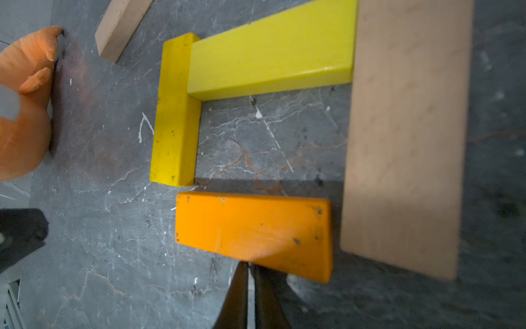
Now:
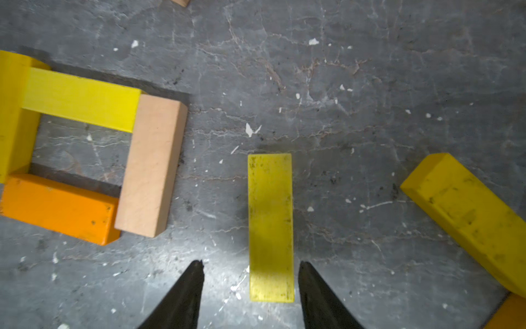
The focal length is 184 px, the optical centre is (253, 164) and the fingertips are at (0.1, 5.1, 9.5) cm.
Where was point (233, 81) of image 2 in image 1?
out of view
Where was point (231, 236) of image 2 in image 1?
out of view
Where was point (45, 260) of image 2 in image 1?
[220, 287]
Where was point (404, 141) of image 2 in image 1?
out of view
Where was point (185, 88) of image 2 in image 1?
out of view
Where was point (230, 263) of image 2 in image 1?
out of view
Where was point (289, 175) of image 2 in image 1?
out of view
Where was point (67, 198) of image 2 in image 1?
[248, 208]
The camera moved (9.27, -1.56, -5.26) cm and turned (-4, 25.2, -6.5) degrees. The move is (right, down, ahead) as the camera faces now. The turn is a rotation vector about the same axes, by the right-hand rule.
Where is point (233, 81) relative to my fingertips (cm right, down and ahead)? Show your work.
Match in image 1: out of view, so can't triangulate
Estimated depth ≈ 13.9 cm
Right of the camera ≈ -1.5 cm
Down from the camera ≈ -5.8 cm
From the fingertips = (right, down, depth) - fingertips = (-1.5, -5.8, 13.9) - (0.1, 5.1, 9.5) = (-1.6, -10.9, 4.4) cm
Would the fingertips close on that exact spot? no
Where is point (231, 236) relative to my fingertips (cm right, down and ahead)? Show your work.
Match in image 1: out of view, so can't triangulate
Estimated depth ≈ 13.6 cm
Right of the camera ≈ -1.6 cm
Down from the camera ≈ 5.0 cm
From the fingertips = (right, down, depth) - fingertips = (-1.6, 5.0, 13.6) - (0.1, 5.1, 9.5) = (-1.7, -0.1, 4.1) cm
Would the fingertips close on that exact spot? no
